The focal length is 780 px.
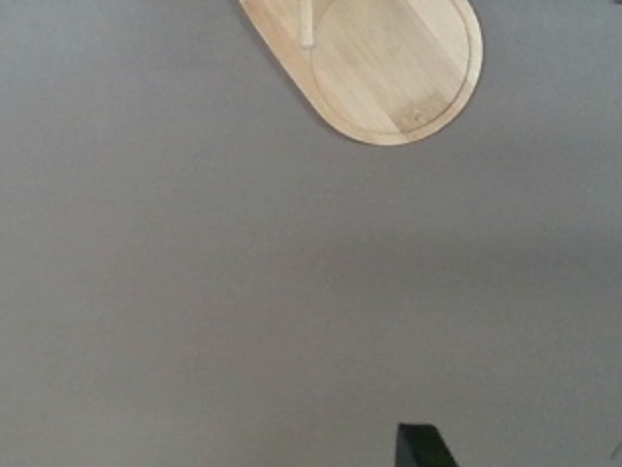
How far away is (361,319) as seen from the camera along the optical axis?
64.1cm

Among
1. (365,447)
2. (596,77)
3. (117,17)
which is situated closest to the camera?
(117,17)

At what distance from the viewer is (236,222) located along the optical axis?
0.614m

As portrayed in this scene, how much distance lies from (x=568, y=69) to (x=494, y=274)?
0.168 meters

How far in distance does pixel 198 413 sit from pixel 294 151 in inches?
9.01

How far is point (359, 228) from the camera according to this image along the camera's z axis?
24.58 inches

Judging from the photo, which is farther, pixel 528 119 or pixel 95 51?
pixel 528 119

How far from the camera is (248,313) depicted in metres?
0.631

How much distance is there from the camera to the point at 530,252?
642mm

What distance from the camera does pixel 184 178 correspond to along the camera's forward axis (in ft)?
1.975

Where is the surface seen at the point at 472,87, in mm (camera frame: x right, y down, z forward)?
(120, -110, 599)

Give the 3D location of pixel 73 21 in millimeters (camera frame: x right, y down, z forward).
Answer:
(-180, -161, 567)

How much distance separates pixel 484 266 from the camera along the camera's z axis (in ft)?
2.102

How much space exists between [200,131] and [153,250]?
101 millimetres

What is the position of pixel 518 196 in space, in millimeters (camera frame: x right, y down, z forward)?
(159, -30, 631)

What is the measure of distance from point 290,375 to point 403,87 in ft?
0.808

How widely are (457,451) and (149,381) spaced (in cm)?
25.9

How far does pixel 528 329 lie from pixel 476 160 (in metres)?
0.144

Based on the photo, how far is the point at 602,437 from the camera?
2.238 ft

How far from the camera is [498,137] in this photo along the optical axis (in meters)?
0.619

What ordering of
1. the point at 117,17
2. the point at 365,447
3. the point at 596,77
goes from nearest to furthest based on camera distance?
the point at 117,17 → the point at 596,77 → the point at 365,447

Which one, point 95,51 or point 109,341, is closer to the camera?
point 95,51

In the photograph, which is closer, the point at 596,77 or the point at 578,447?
the point at 596,77
